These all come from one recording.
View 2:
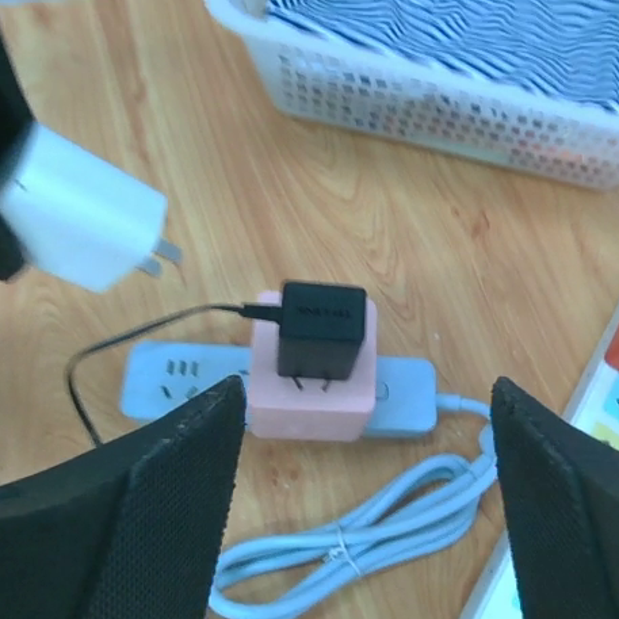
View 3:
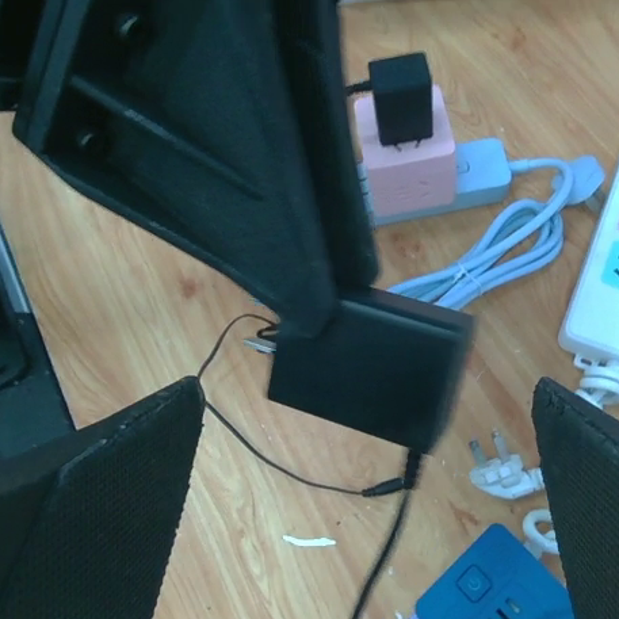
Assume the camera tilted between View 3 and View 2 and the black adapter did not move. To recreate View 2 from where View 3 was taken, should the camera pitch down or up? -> up
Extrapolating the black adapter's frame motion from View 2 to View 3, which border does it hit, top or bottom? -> top
